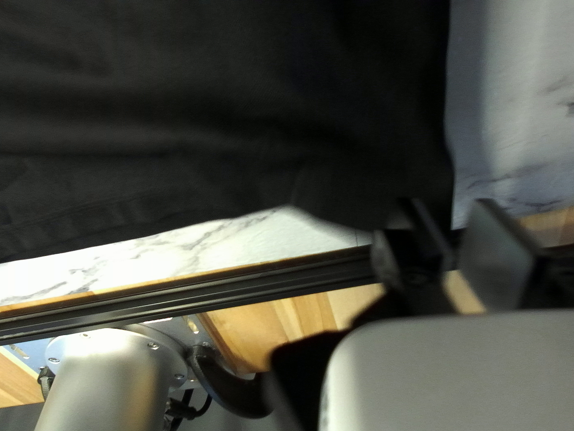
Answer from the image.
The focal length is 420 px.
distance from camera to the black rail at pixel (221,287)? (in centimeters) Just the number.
31.1
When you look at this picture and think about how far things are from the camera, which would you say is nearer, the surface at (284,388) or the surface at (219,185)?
surface at (284,388)
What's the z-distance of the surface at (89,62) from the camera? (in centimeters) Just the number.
19.4
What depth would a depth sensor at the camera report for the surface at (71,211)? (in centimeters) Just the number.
24.9
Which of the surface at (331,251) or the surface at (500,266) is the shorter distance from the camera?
surface at (500,266)
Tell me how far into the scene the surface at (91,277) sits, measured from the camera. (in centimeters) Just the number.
30.5
